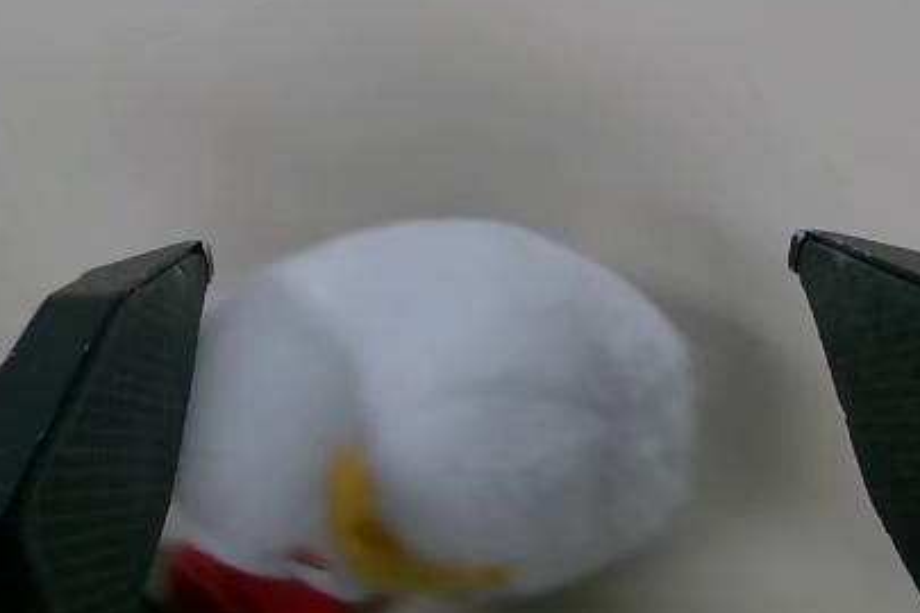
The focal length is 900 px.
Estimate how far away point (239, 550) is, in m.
0.100
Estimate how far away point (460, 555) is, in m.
0.097
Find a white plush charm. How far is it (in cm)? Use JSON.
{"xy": [450, 396], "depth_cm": 9.9}
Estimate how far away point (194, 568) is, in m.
0.109
